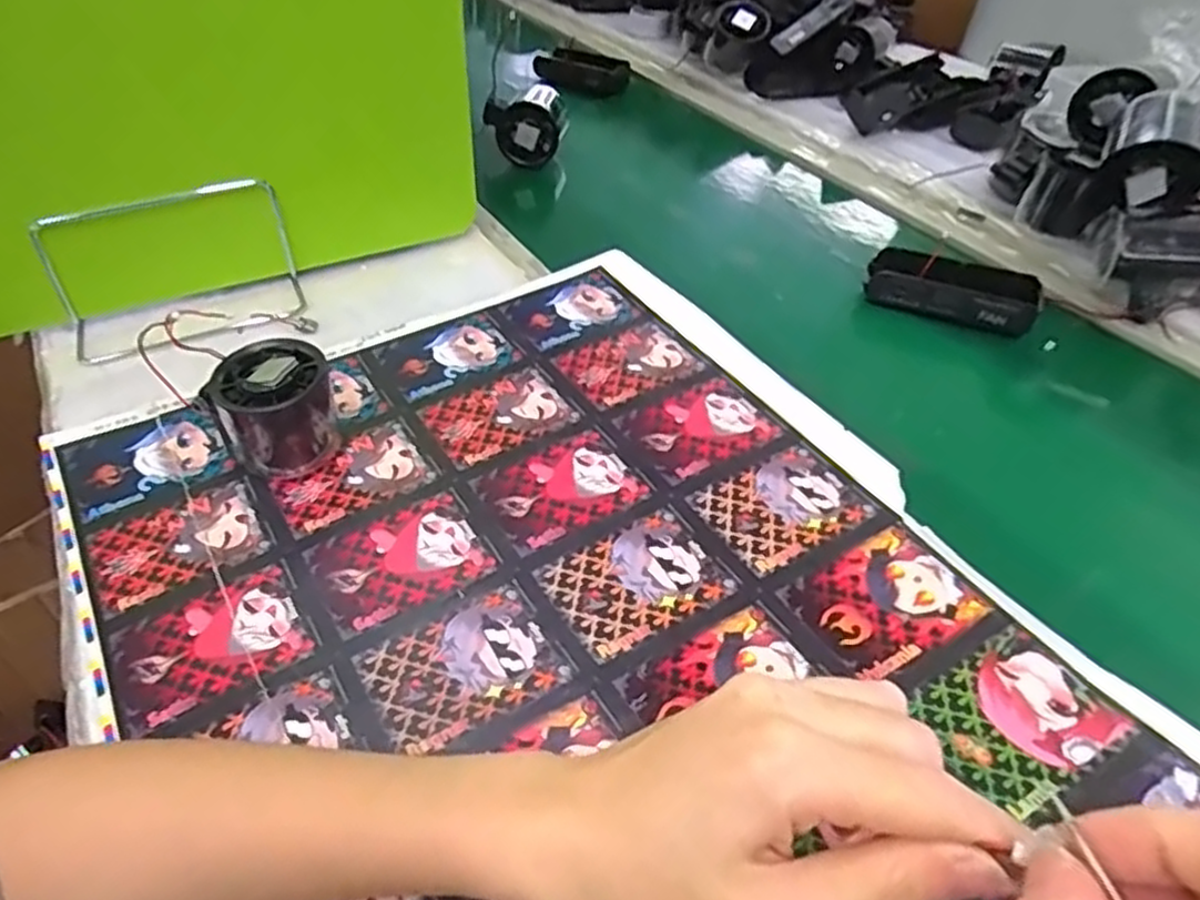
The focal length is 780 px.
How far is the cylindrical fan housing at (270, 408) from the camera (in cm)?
41.6
